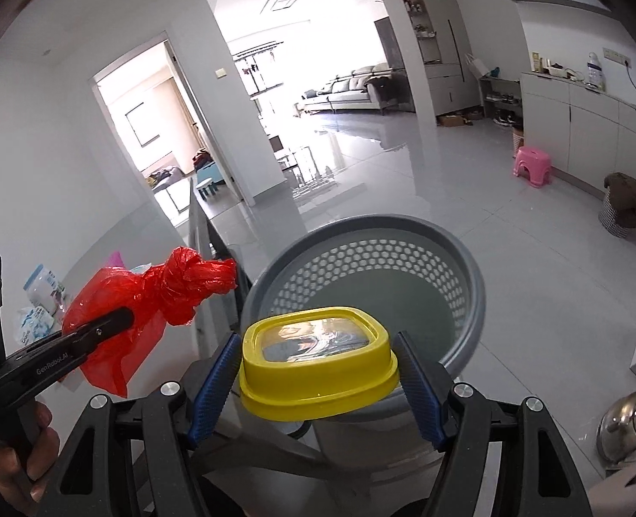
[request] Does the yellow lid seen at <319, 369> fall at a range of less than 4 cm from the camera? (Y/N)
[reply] N
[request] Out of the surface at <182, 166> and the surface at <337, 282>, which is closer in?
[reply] surface at <337, 282>
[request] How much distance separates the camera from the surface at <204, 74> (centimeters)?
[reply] 170.4
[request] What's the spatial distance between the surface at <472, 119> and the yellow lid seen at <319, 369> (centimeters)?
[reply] 395.7
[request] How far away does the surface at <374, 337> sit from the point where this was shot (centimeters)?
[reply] 10.4
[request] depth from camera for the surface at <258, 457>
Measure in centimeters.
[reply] 31.4
